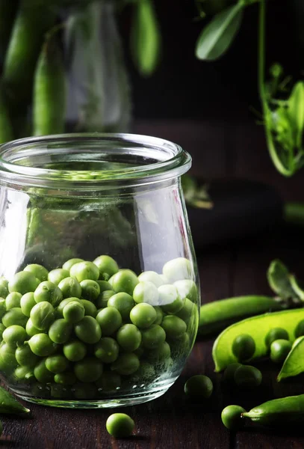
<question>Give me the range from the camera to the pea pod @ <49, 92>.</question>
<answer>522 mm.</answer>
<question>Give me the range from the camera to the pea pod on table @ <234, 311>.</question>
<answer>422 mm.</answer>
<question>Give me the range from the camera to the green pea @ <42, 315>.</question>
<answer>350 mm.</answer>
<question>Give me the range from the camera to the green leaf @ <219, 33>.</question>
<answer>473 mm.</answer>
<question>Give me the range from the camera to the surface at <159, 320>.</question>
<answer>359 mm.</answer>
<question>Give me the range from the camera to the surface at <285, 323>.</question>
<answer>399 mm.</answer>
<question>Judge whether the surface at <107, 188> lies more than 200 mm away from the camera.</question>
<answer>Yes.</answer>
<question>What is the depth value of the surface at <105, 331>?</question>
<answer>352 mm.</answer>
